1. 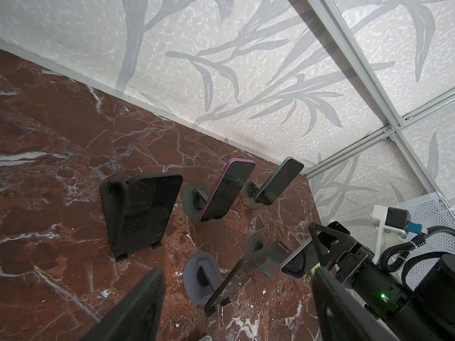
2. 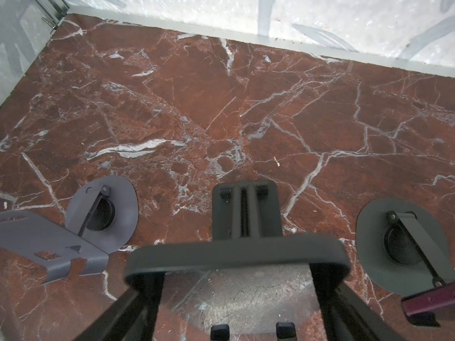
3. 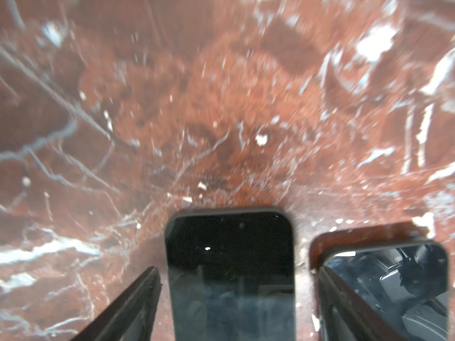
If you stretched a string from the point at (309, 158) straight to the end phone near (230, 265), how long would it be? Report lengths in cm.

about 7.3 cm

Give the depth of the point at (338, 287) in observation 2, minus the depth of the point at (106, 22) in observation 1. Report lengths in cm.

-29.6 cm

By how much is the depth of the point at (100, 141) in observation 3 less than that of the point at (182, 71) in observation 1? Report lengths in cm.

34.1 cm

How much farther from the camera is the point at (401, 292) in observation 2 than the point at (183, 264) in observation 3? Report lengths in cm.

5.3 cm

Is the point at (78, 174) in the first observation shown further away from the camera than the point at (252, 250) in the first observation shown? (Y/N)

N

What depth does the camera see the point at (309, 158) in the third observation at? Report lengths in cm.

about 10.7 cm

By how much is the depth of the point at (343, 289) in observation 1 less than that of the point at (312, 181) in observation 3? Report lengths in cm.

3.5 cm

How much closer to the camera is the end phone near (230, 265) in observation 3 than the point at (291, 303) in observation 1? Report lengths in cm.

38.1 cm

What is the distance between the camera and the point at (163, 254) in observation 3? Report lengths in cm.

about 11.9 cm

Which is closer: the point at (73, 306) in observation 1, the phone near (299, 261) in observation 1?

the point at (73, 306) in observation 1

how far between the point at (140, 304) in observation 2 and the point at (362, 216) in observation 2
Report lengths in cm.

about 20.5 cm

